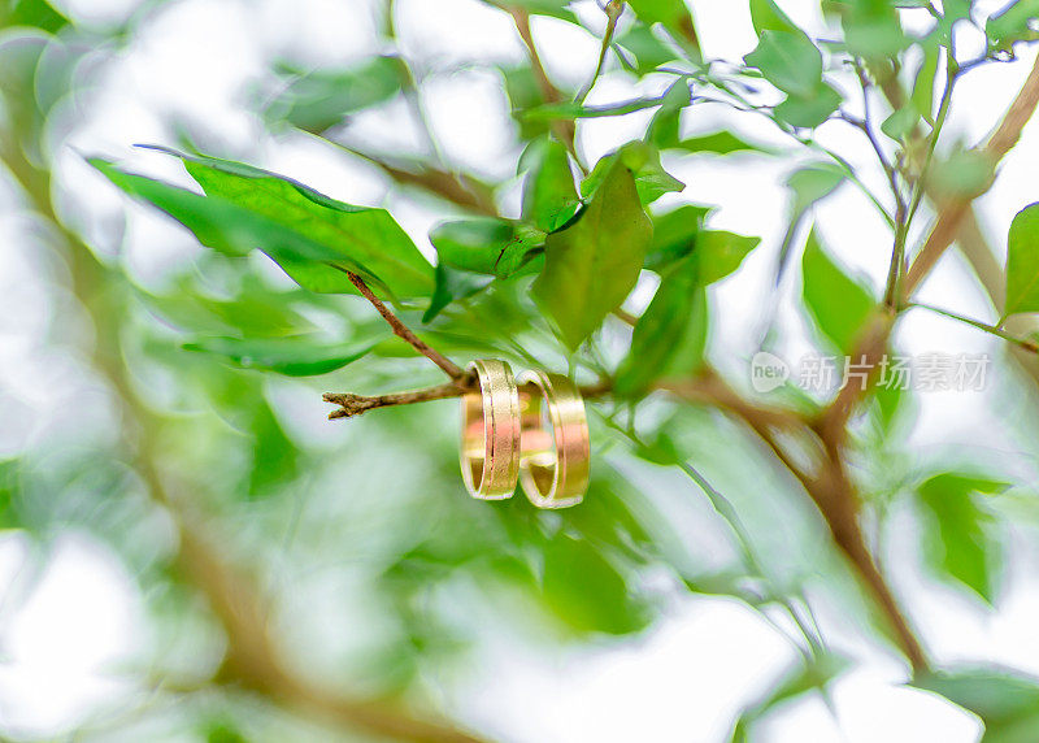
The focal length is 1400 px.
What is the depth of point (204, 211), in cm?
19.7
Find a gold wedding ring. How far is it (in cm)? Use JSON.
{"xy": [553, 440], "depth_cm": 25.5}
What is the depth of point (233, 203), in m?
0.200
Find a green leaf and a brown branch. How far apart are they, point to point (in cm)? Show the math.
Green leaf: pixel (321, 226), depth ≈ 20.8 cm
Brown branch: pixel (424, 395), depth ≈ 21.7 cm
Difference in the image plane ≈ 2.9 cm
Depth difference = 21.7 − 20.8 = 0.9 cm
Straight-line distance = √(difference in the image plane² + depth difference²) = √(2.9² + 0.9²) = 3.0 cm
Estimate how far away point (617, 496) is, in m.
0.318
